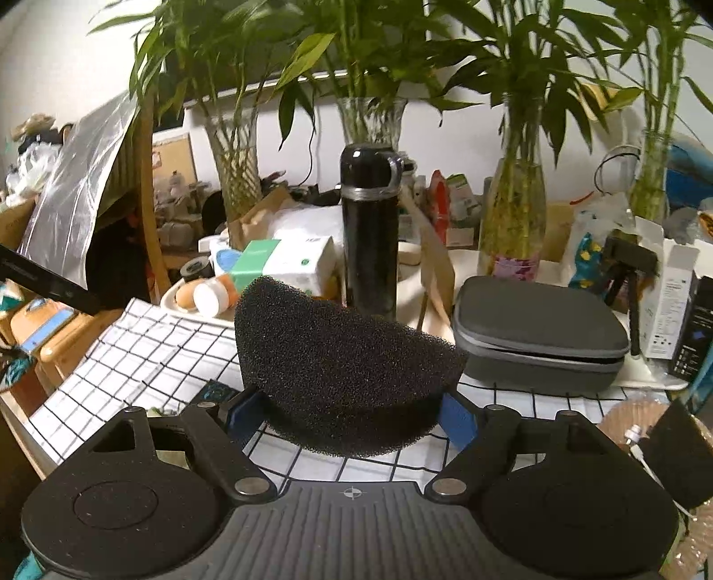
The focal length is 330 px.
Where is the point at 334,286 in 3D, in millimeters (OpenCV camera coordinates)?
(-31, -5, 470)

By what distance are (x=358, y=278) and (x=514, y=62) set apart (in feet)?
1.158

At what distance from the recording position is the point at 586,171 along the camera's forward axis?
2.459ft

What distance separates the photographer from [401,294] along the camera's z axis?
50.6 cm

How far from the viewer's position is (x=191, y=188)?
1.091 meters

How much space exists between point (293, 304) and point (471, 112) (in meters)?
0.933

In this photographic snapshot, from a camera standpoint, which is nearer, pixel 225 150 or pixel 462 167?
pixel 225 150

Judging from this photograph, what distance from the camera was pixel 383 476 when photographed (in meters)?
0.271

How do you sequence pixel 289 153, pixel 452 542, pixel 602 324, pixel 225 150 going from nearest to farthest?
pixel 452 542
pixel 602 324
pixel 225 150
pixel 289 153

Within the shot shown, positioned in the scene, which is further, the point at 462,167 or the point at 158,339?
the point at 462,167

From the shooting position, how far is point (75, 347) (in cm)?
51.8

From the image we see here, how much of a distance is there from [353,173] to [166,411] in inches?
13.44

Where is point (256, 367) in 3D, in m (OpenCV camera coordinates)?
(-0.038, 0.029, 0.120)

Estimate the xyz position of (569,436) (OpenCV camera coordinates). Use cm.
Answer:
(5.9, 3.9, 7.2)

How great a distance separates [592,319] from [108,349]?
0.684m

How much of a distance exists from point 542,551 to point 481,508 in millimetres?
15

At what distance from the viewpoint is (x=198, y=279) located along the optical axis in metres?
0.531

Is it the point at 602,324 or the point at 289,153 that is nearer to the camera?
the point at 602,324

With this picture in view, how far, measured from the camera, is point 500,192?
17.72 inches

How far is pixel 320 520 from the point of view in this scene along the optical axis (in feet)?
0.150

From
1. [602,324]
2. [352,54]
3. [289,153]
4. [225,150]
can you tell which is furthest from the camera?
[289,153]

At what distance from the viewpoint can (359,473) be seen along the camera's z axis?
27.4 centimetres

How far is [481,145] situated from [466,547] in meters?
0.998
